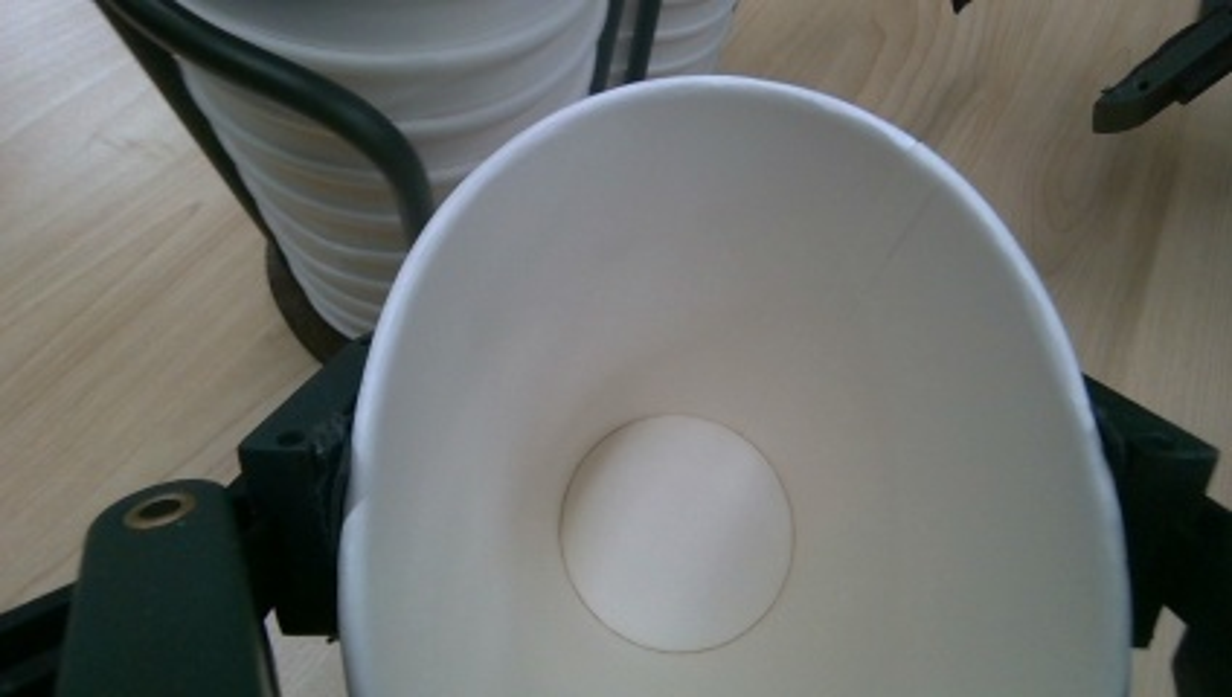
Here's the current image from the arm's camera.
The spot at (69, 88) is 0.0 inches above the work surface.
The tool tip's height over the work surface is 3.8 inches.
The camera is 7.8 inches above the work surface.
